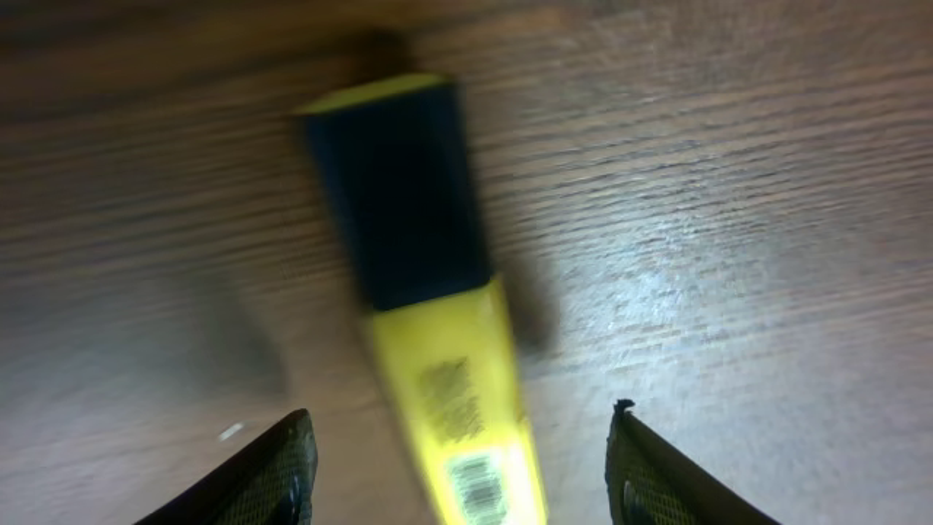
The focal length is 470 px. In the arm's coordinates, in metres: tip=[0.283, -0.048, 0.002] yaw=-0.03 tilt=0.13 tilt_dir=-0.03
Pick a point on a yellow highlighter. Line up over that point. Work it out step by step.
Yellow highlighter: pixel (381, 129)
Going straight down, the gripper lands at: (461, 434)
Gap right in the picture ≈ -0.012 m
Gap up in the picture ≈ 0.060 m
Picture right, in the arm's axes = (cos(yaw), sin(yaw)) = (cos(-0.03), sin(-0.03)) = (1.000, -0.030)
Picture up, in the arm's axes = (-sin(yaw), cos(yaw)) = (0.030, 1.000)
Move = gap right × picture right + gap up × picture up = -0.012 × (1.000, -0.030) + 0.060 × (0.030, 1.000) = (-0.010, 0.060) m
Target = tip + move = (0.283, -0.048) + (-0.010, 0.060) = (0.273, 0.012) m
Length of the move = √((-0.010)² + 0.060²) = 0.061 m
Lined up to begin with (within 0.02 m)? 0.061 ≥ 0.02, so no
